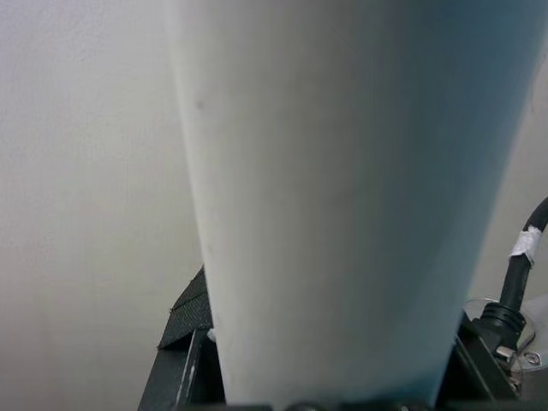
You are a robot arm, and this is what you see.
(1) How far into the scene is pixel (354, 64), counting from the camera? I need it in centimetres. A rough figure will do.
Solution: 4
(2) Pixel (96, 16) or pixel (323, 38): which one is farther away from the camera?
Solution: pixel (96, 16)
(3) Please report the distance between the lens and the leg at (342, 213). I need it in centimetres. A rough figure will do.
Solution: 5
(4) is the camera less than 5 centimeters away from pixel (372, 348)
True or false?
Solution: false
